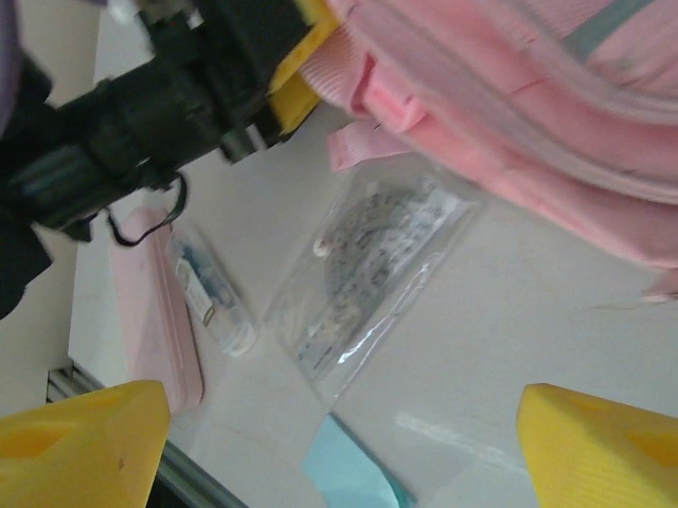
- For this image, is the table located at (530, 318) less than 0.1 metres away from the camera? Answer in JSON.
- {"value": false}
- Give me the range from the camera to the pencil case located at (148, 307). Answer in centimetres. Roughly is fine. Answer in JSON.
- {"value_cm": 39}
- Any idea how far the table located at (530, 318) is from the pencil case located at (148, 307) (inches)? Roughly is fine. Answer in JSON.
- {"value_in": 13}
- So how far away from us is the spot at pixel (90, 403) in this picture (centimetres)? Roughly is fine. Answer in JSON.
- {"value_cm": 8}
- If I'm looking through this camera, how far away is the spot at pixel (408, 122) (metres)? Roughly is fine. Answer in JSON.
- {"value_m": 0.20}
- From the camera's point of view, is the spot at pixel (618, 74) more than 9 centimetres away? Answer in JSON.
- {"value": true}
